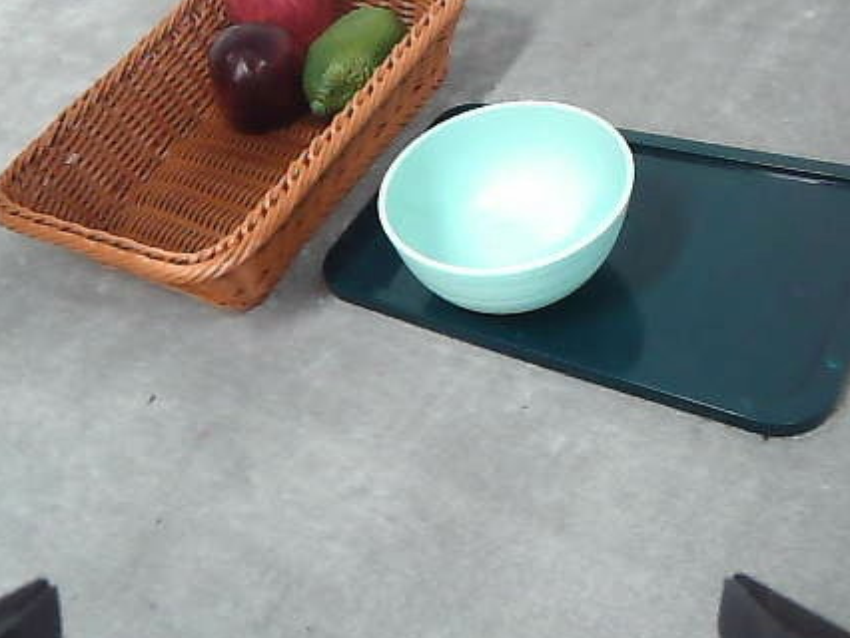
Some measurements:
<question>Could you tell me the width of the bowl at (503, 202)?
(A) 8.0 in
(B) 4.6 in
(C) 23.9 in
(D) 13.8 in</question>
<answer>B</answer>
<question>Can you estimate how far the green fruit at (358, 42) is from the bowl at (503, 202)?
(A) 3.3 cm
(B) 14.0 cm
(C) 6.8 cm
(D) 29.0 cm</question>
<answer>B</answer>
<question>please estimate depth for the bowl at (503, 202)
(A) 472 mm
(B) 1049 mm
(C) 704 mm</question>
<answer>A</answer>
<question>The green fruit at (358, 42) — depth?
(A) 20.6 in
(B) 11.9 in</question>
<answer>A</answer>
